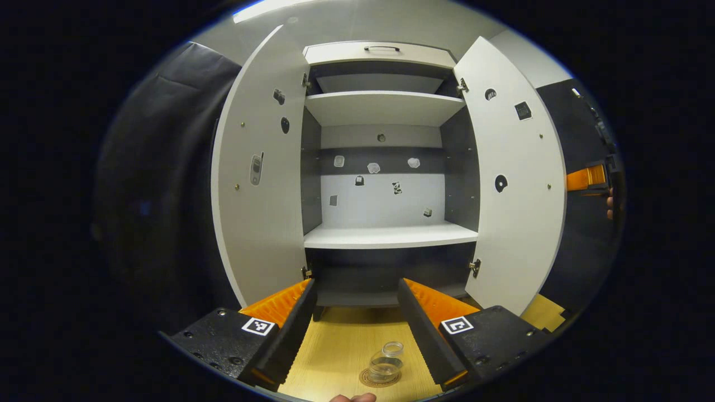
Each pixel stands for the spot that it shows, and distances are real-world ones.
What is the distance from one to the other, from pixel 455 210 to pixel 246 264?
2.074ft

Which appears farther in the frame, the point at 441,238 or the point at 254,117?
the point at 441,238

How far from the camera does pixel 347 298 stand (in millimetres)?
442

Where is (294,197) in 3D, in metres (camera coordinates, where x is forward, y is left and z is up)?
(0.379, 0.137, 0.016)

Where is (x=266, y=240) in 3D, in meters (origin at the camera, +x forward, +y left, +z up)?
(0.257, 0.144, -0.067)

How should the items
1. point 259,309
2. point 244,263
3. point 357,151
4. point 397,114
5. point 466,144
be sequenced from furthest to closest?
point 357,151, point 397,114, point 466,144, point 244,263, point 259,309

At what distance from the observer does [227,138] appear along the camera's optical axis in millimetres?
161

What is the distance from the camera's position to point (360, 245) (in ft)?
1.312

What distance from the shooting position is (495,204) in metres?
0.323

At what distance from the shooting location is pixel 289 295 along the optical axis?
113mm

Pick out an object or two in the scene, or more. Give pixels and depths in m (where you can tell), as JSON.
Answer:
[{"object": "coaster", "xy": [366, 377]}, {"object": "pale shelf", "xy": [390, 235], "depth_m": 0.477}, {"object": "cabinet", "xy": [386, 53]}, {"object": "counter", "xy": [335, 352]}]

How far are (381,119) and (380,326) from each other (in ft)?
2.751

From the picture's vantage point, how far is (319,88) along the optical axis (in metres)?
0.567

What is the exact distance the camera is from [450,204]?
61.2 cm

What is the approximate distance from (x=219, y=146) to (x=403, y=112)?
0.588 meters

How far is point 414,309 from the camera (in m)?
0.096

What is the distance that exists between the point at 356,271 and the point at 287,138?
0.544 m

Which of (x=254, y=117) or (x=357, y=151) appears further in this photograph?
(x=357, y=151)
